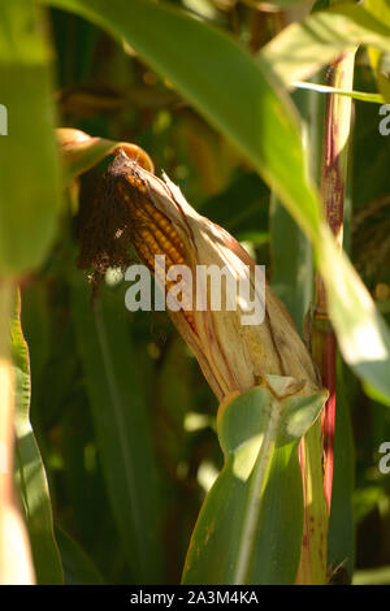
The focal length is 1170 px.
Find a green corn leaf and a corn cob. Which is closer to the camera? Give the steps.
Green corn leaf: pixel (121, 425), depth ≈ 97.9 cm
Corn cob: pixel (193, 248), depth ≈ 66.4 cm
Depths: 66.4 < 97.9
Answer: corn cob
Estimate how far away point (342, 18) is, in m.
0.570
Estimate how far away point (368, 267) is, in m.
0.932
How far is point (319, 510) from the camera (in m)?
0.667
